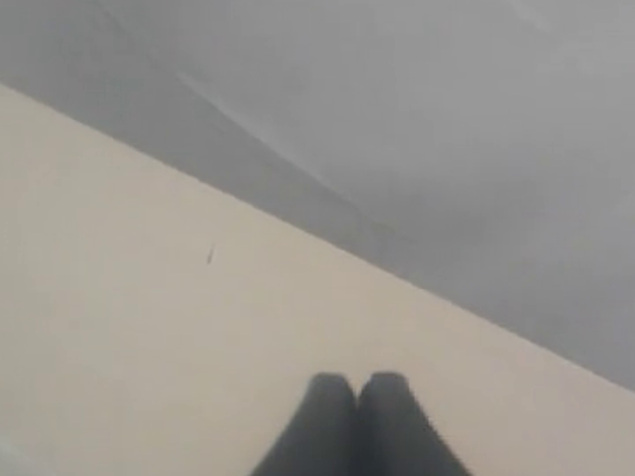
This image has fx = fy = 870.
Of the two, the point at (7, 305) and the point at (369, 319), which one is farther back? point at (369, 319)
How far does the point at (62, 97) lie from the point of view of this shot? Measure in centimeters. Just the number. 83.4
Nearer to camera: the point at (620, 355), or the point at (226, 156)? point at (226, 156)
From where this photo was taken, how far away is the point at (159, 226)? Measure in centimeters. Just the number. 58.9
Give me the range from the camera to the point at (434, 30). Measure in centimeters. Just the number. 83.0
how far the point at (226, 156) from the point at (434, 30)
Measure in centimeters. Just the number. 24.5
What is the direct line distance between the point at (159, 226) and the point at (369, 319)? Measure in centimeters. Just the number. 18.0
